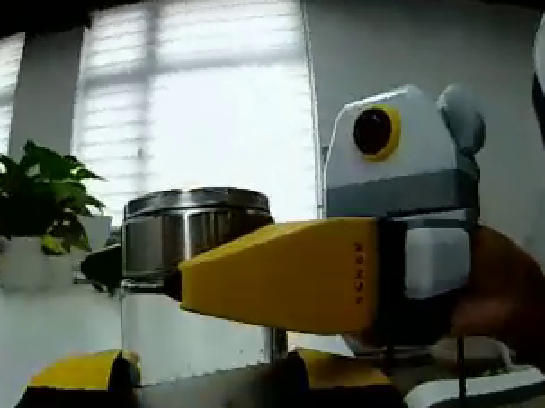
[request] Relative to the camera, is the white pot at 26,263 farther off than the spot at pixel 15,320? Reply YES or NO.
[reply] YES
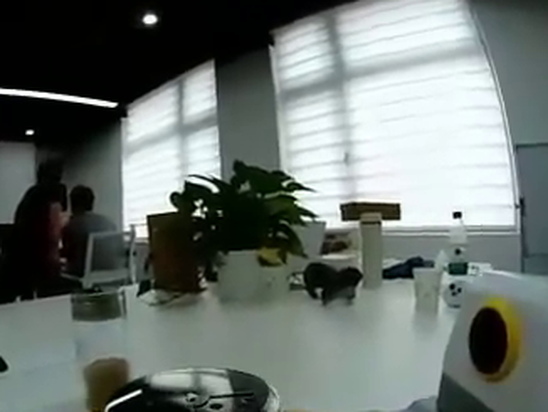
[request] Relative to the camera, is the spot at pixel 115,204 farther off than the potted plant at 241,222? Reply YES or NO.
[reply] YES
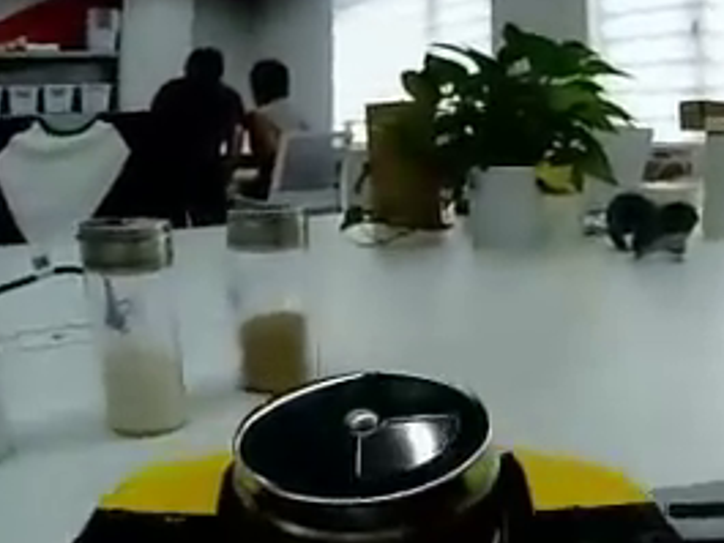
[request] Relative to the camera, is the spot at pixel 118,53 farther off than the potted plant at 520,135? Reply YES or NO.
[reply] YES
